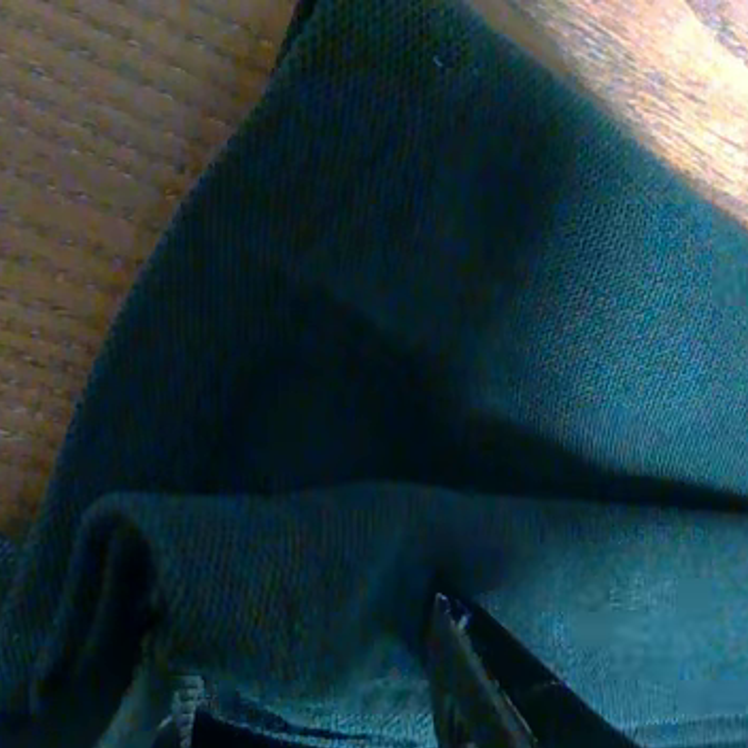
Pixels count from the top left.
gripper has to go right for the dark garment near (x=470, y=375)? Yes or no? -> Yes
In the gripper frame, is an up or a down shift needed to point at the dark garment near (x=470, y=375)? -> Up
